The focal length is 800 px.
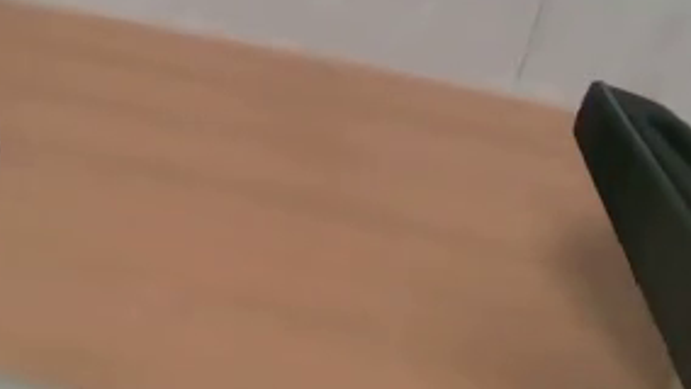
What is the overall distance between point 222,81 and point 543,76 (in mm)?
401

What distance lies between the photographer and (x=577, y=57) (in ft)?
3.193

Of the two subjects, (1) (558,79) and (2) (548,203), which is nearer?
(2) (548,203)

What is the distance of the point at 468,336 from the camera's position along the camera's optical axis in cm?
59.5

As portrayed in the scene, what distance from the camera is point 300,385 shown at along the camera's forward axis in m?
0.519

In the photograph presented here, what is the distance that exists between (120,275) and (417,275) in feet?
0.757

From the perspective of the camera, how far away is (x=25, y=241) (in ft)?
1.859

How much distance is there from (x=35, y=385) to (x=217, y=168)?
270 mm

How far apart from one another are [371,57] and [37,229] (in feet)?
1.720

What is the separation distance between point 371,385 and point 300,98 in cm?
38.4

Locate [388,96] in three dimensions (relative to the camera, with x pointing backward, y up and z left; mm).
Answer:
(-886, 110, -44)

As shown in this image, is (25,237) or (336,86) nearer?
(25,237)

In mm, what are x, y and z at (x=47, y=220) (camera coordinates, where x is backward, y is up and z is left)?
(-592, -20, 232)

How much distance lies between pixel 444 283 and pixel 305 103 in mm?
278

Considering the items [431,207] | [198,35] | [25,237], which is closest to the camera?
[25,237]

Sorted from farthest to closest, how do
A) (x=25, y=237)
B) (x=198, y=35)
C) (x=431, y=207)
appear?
(x=198, y=35) > (x=431, y=207) > (x=25, y=237)

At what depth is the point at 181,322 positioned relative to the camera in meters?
0.539

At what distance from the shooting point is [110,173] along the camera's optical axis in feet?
2.149

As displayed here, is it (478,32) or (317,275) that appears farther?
(478,32)

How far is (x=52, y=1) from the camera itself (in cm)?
96.5

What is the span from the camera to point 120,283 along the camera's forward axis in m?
0.555

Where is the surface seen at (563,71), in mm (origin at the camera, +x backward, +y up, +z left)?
(-984, 149, -256)

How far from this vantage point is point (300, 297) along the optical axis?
586 mm
